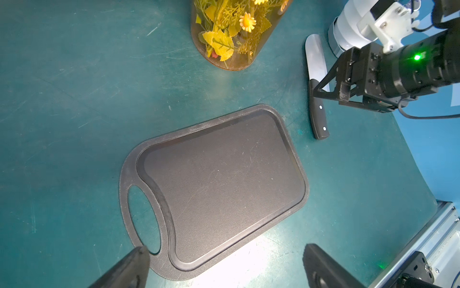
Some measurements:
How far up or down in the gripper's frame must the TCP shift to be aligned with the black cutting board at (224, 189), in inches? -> down by 3.5 in
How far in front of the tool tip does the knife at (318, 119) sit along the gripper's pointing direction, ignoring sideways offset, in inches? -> ~10.4 in
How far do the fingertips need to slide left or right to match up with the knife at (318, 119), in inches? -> right by 7.5 in
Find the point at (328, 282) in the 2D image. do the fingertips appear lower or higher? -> higher
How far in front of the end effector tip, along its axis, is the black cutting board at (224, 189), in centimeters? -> ~15.1 cm
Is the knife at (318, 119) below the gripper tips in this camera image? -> no
